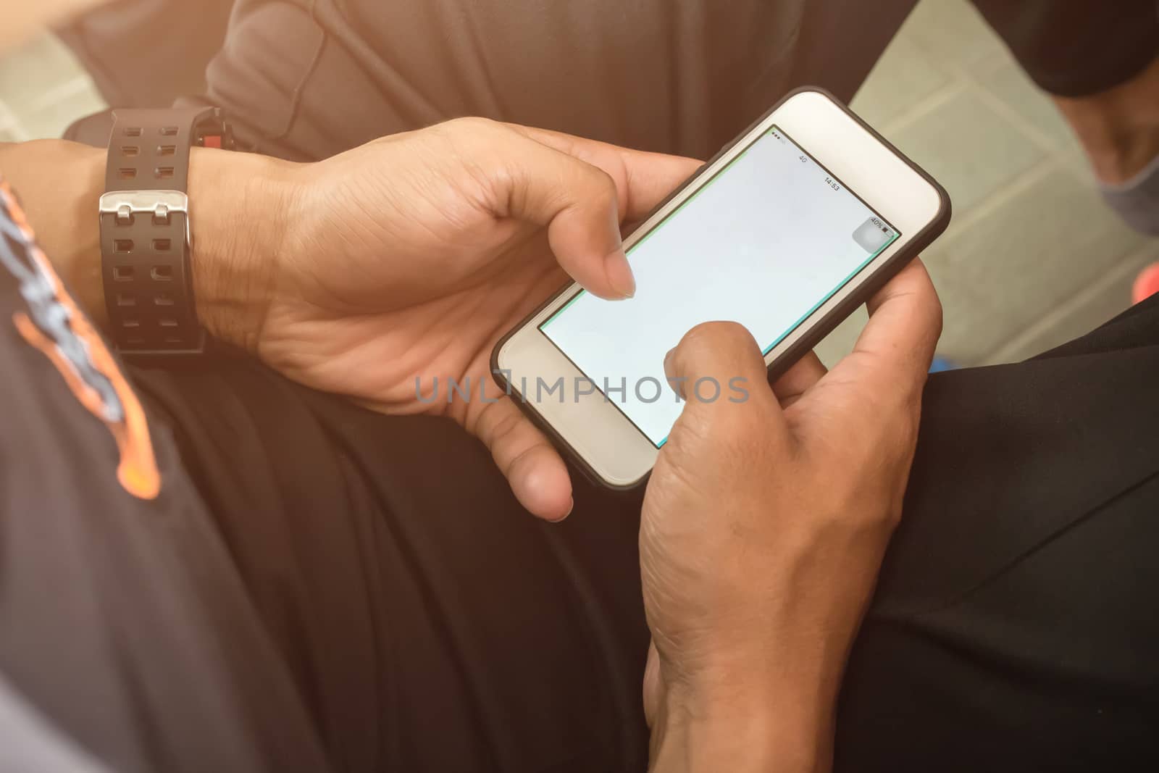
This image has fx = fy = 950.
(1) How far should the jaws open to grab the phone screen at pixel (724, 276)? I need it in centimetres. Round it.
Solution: Maybe 5 cm.
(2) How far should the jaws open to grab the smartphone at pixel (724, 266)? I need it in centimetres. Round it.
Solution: Probably around 6 cm.
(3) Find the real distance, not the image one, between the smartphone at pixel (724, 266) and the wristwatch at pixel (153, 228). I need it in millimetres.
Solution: Around 160 mm.
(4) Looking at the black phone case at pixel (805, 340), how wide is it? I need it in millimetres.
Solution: Around 60 mm across.
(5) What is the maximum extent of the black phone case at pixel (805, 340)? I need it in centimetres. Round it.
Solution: Somewhere around 13 cm.
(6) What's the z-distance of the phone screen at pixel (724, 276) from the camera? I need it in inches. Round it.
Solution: About 11 in from the camera.
